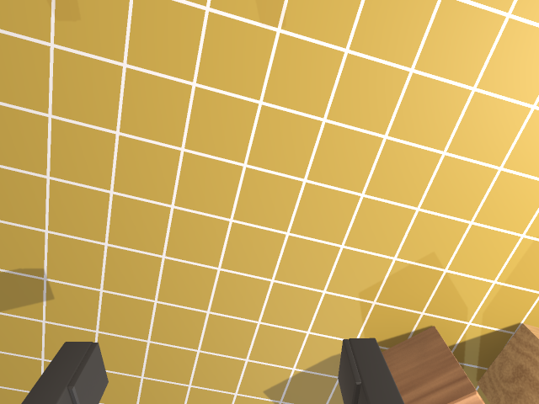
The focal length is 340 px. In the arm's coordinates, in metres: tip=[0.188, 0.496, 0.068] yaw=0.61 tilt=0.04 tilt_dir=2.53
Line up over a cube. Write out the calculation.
Cube: pixel (429, 371)
Going straight down, the gripper lands at: (241, 229)
Gap right in the picture: about 0.118 m
Gap up in the picture: about -0.084 m
Picture right, in the arm's axes = (cos(yaw), sin(yaw)) = (cos(0.61), sin(0.61)) = (0.820, 0.573)
Picture up, in the arm's axes = (-sin(yaw), cos(yaw)) = (-0.573, 0.820)
Move = gap right * picture right + gap up * picture up = 0.118 * (0.820, 0.573) + (-0.084) * (-0.573, 0.820) = (0.145, -0.001) m
New position = tip + move = (0.188, 0.496) + (0.145, -0.001) = (0.333, 0.495) m
Length of the move = sqrt(0.145^2 + (-0.001)^2) = 0.145 m
Lined up before the move (within 0.02 m)? 0.145 >= 0.02, so no
